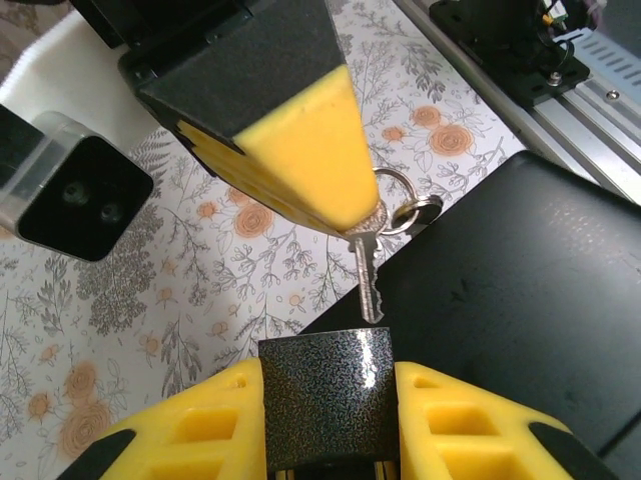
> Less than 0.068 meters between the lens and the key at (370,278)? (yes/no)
No
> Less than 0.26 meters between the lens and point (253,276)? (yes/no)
No
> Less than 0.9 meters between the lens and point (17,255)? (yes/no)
Yes
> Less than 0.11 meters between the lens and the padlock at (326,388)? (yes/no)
Yes
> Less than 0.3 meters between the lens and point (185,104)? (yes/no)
Yes
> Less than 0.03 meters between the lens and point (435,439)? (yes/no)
No
